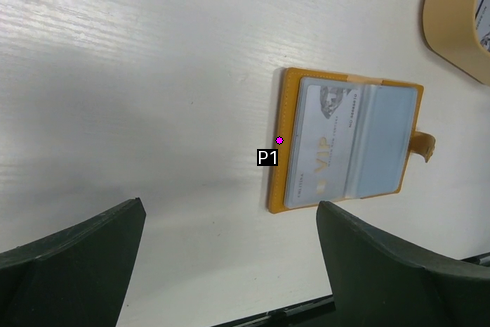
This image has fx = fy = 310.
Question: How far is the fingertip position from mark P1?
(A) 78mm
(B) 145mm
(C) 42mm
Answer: (A)

